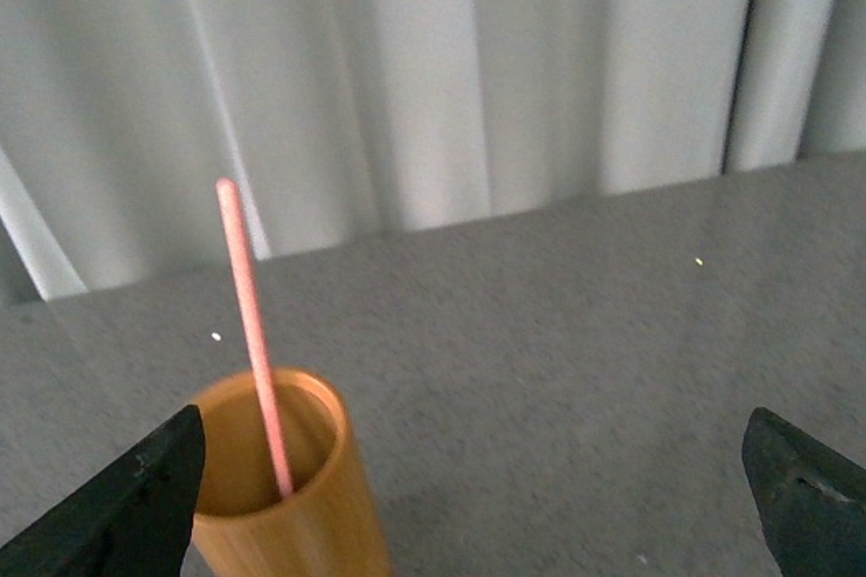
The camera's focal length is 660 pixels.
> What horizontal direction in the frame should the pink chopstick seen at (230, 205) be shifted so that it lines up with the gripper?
Right.
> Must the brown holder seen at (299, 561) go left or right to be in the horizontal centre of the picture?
Right.
